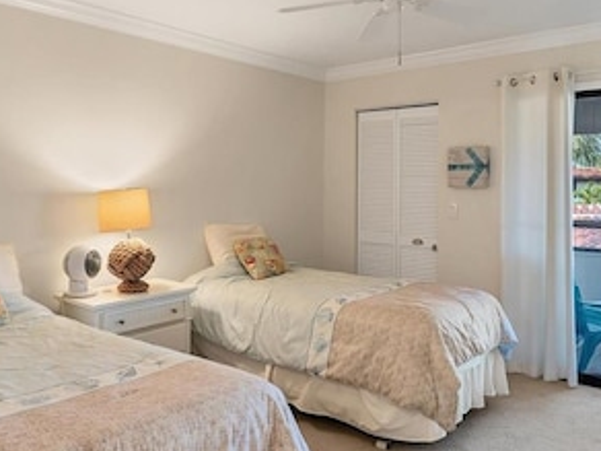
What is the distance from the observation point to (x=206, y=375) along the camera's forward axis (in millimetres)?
2177

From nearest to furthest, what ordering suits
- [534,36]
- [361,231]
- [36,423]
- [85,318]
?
[36,423] → [85,318] → [534,36] → [361,231]

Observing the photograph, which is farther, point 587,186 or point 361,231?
point 361,231

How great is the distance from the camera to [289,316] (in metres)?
3.62

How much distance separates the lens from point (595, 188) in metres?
4.24

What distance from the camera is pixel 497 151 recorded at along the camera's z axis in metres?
4.52

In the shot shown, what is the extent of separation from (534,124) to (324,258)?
236cm

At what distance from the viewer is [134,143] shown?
4055 mm

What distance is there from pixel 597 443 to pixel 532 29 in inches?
107

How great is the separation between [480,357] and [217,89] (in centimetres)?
275

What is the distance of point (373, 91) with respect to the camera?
17.2ft

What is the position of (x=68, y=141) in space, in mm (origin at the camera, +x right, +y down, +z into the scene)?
(-1465, -547, 3670)

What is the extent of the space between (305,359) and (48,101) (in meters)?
2.20

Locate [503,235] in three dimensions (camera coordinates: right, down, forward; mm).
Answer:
(1549, 60, 4469)

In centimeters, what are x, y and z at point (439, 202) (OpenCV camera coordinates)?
(117, -21, 490)

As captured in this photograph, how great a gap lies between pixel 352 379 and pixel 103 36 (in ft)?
8.81

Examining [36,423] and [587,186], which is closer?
[36,423]

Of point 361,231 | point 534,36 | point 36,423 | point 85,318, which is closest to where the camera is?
point 36,423

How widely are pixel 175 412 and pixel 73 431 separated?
0.31 meters

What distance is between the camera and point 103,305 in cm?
339

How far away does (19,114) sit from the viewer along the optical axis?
3.41 metres

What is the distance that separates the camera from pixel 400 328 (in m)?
3.21

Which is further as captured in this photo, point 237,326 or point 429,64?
point 429,64
